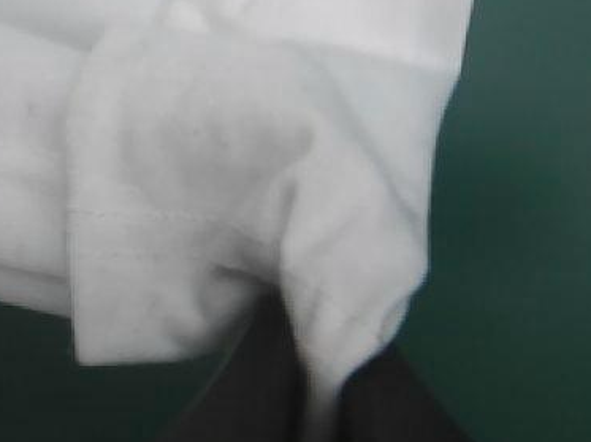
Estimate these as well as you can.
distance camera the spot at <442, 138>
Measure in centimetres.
Roughly 16.5 centimetres from the viewpoint.
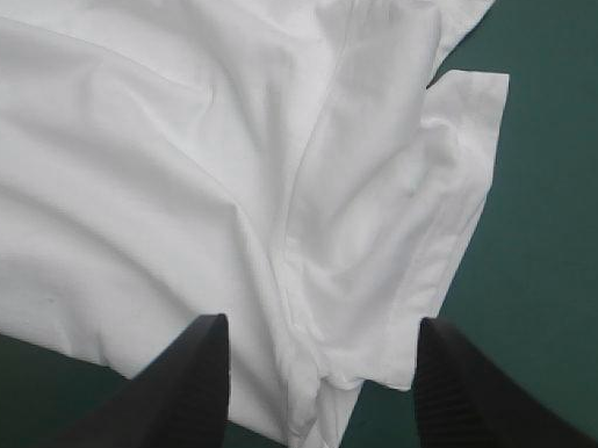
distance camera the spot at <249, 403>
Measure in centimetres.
Roughly 32.3 centimetres from the viewpoint.
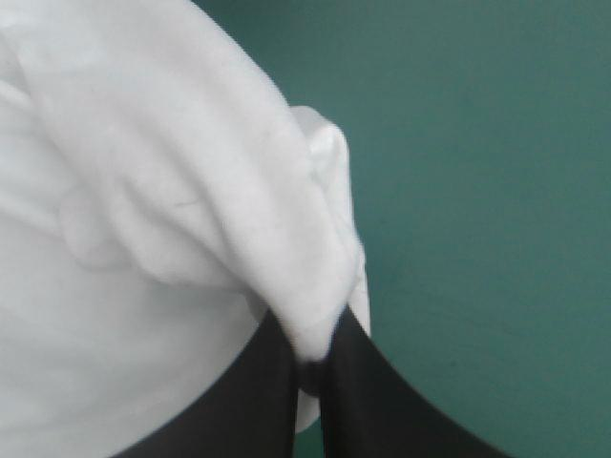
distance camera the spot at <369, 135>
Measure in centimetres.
Roughly 26.5 centimetres from the viewpoint.
